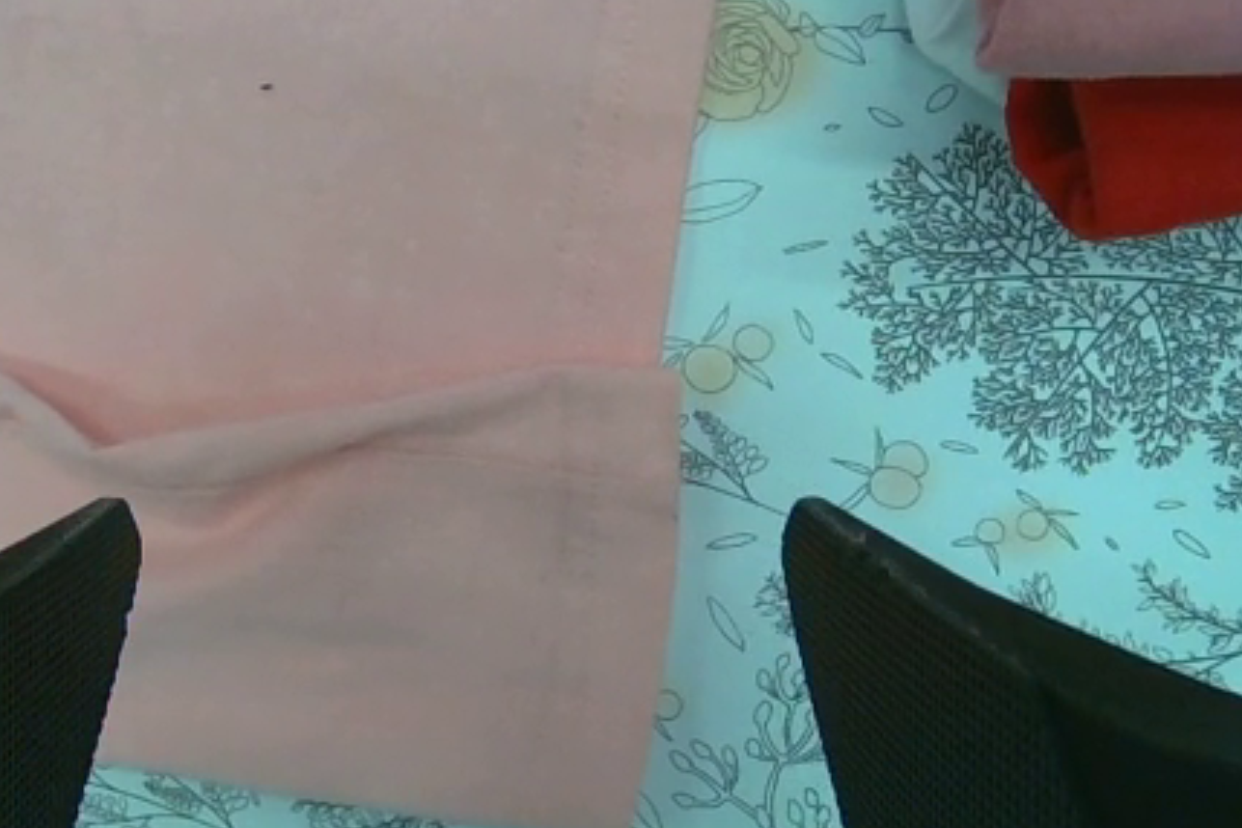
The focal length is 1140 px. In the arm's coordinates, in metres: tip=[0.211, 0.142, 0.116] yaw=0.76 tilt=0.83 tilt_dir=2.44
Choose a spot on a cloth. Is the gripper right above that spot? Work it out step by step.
Cloth: pixel (149, 91)
Spot straight below the gripper: (516, 447)
Offset right in the picture ≈ -0.083 m
Offset up in the picture ≈ 0.079 m
Picture right, in the arm's axes = (cos(yaw), sin(yaw)) = (cos(0.76), sin(0.76)) = (0.725, 0.689)
Picture up, in the arm's axes = (-sin(yaw), cos(yaw)) = (-0.689, 0.725)
Move = offset right × picture right + offset up × picture up = -0.083 × (0.725, 0.689) + 0.079 × (-0.689, 0.725) = (-0.115, 0.000) m
Goal = tip + move = (0.211, 0.142) + (-0.115, 0.000) = (0.096, 0.142) m
Length of the move = √((-0.115)² + 0.000²) = 0.115 m
Lined up (within 0.02 m)? 0.115 ≥ 0.02, so no
